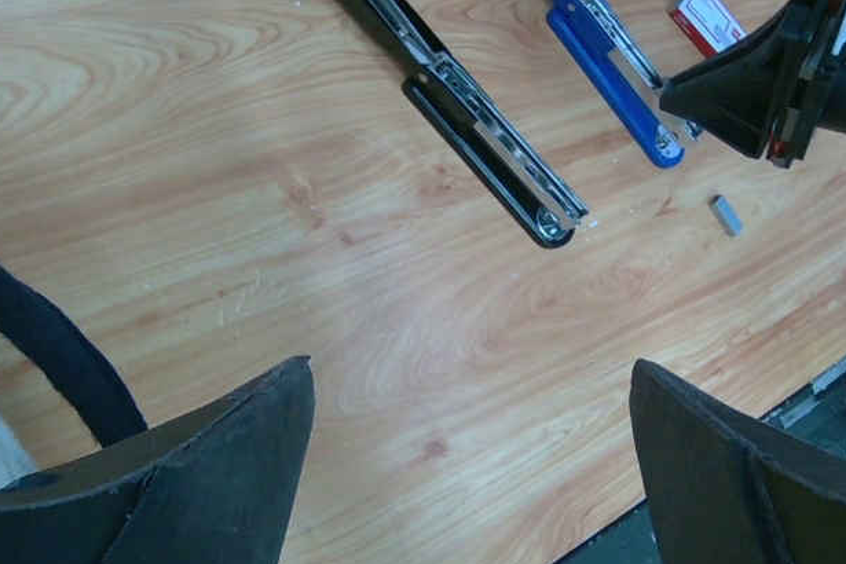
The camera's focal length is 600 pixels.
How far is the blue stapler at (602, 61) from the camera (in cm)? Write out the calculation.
True size ≈ 3.9 cm
Opposite edges: (586, 74), (632, 40)
Apparent size = √((632 - 586)² + (74 - 40)²) = 57 px
Distance from the camera = focal length × true size / apparent size = 600 × 3.9 / 57 = 41.1 cm
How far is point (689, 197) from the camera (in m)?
0.488
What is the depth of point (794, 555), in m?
0.074
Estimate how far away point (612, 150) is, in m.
0.450
